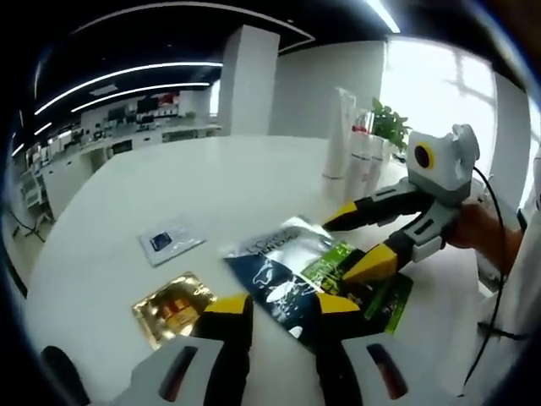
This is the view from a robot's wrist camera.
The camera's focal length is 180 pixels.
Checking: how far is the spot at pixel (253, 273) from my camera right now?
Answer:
approx. 140mm
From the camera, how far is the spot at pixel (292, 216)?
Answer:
approx. 225mm
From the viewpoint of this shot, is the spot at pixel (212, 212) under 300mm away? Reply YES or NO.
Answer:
YES
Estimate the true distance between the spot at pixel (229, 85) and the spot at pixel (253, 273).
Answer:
approx. 2916mm
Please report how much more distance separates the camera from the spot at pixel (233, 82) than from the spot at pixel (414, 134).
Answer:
approx. 1906mm
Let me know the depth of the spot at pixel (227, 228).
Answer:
approx. 192mm
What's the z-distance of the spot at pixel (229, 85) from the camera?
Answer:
approx. 2146mm
